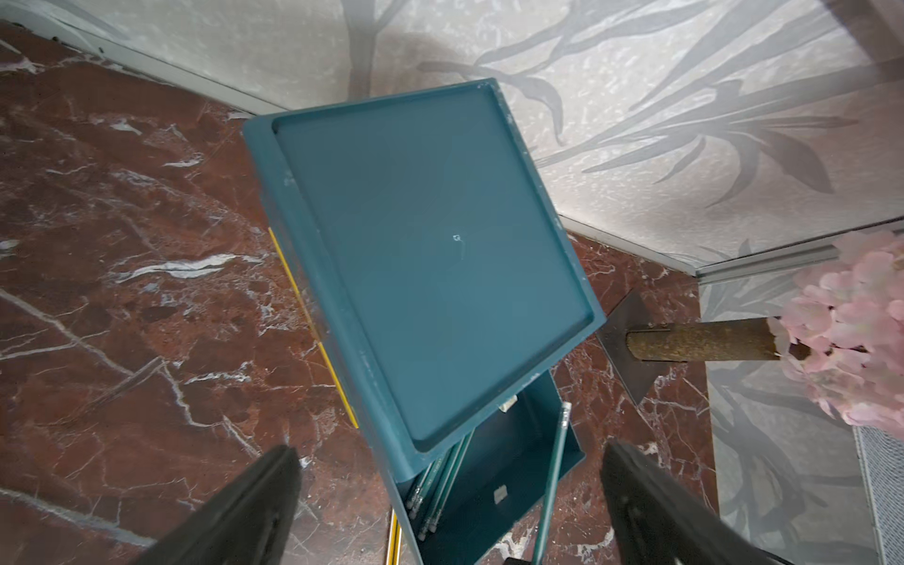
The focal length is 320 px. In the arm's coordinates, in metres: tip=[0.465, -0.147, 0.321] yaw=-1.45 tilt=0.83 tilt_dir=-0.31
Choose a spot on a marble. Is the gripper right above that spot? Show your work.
Marble: pixel (165, 371)
Spot straight below the gripper: (385, 423)
Gap right in the picture ≈ -0.164 m
Gap up in the picture ≈ 0.028 m
Picture right, in the arm's axes = (cos(yaw), sin(yaw)) = (cos(-1.45), sin(-1.45)) = (0.121, -0.993)
Picture up, in the arm's axes = (-sin(yaw), cos(yaw)) = (0.993, 0.121)
Move = gap right * picture right + gap up * picture up = -0.164 * (0.121, -0.993) + 0.028 * (0.993, 0.121) = (0.008, 0.166) m
Goal = tip + move = (0.465, -0.147) + (0.008, 0.166) = (0.473, 0.019) m
Distance to move = sqrt(0.008^2 + 0.166^2) = 0.166 m
Lined up (within 0.02 m)? 0.166 >= 0.02, so no
